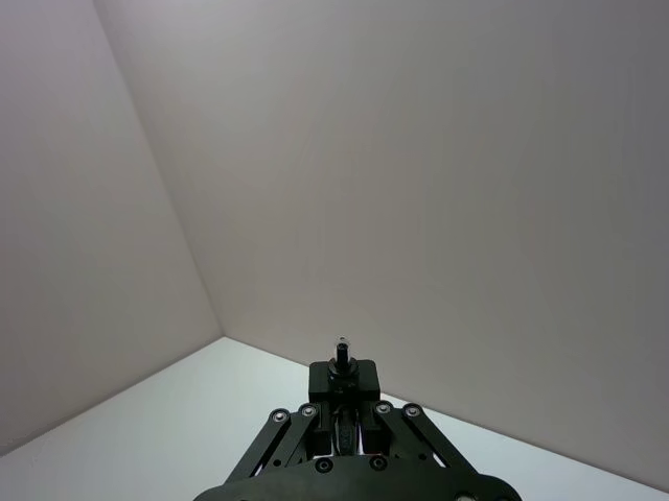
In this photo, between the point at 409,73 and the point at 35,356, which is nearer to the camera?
the point at 409,73

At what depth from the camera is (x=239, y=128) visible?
600 millimetres

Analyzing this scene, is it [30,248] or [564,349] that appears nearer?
[564,349]

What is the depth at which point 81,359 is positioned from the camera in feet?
2.59

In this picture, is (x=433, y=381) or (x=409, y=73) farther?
(x=433, y=381)

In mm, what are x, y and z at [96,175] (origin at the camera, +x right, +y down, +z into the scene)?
(-453, -146, 788)

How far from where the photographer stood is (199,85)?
2.068 feet

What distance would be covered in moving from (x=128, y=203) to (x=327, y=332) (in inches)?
19.59

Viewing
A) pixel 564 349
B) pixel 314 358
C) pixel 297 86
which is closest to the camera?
pixel 564 349

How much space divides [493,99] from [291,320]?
507 millimetres

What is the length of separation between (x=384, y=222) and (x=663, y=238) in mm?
254

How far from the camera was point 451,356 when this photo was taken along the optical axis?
0.47 meters

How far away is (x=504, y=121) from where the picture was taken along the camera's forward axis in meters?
0.33

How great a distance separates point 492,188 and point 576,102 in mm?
92

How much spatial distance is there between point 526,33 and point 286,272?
47.2 centimetres

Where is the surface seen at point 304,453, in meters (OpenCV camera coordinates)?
(-0.009, 0.065, 0.132)

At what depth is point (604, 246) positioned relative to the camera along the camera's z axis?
0.31 m

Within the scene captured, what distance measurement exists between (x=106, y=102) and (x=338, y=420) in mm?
858

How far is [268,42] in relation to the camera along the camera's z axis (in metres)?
0.49

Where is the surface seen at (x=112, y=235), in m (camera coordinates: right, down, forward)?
(-0.436, -0.032, 0.813)

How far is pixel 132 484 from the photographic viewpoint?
56.7 cm

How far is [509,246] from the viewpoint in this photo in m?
0.36

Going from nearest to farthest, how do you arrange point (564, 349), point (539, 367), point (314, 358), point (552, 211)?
point (552, 211) → point (564, 349) → point (539, 367) → point (314, 358)
